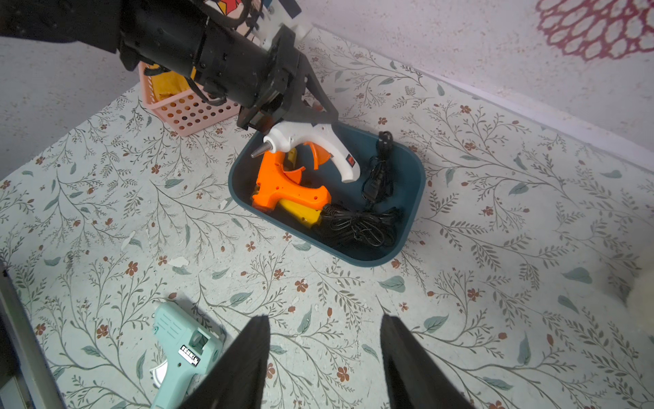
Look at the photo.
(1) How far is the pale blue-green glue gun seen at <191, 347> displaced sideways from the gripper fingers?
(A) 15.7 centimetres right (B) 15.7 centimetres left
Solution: (B)
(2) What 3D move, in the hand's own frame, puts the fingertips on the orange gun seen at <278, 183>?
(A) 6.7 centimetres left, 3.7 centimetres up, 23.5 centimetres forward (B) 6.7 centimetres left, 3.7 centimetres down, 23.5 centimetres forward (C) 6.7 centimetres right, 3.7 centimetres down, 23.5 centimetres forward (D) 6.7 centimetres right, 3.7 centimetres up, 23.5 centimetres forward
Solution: (B)
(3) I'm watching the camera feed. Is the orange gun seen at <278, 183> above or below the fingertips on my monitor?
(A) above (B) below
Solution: (A)
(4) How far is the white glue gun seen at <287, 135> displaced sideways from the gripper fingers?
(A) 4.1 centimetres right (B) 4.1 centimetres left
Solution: (B)
